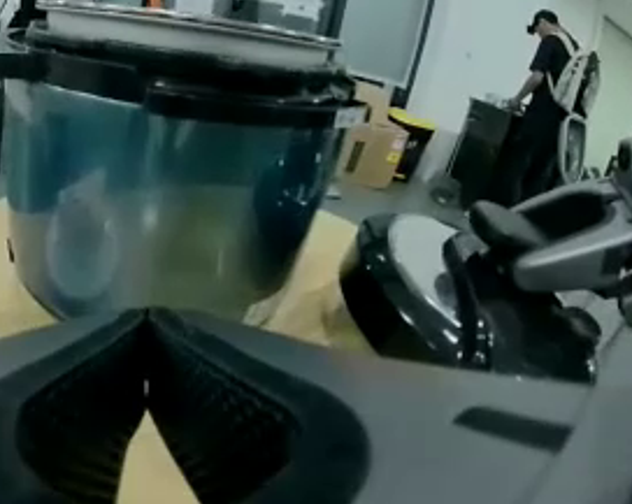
The camera depth at the surface at (133, 461) is 0.175 meters.
The distance from the surface at (254, 249) to the surface at (133, 461) is 0.135 meters.
The direct distance between the surface at (40, 161) and the surface at (261, 121) works out to 0.114 meters.
